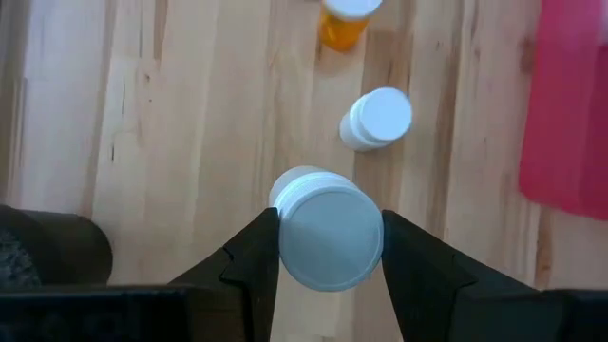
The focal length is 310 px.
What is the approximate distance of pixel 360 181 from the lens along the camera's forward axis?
0.896ft

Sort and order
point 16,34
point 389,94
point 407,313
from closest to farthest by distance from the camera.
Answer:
point 407,313, point 389,94, point 16,34

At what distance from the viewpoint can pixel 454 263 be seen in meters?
0.068

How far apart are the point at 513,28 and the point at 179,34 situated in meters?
0.304

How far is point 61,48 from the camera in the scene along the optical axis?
0.869ft

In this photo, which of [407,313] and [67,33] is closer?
[407,313]

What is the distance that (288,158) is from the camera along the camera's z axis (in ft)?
0.890

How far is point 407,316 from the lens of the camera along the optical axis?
82mm

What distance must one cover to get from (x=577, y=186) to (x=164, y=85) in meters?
0.329

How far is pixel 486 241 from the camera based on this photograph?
27.7cm

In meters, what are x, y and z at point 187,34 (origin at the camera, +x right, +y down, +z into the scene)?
(-0.105, -0.123, 0.270)

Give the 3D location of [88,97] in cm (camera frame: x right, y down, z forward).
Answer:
(-18.9, -6.7, 26.5)

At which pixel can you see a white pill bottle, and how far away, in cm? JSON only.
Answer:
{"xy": [326, 233], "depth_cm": 9.8}

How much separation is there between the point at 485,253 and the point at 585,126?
0.127 meters

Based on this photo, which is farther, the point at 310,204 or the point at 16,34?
the point at 16,34

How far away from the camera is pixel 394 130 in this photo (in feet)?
0.668

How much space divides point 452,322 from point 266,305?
1.89 inches

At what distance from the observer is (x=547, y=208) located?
280mm
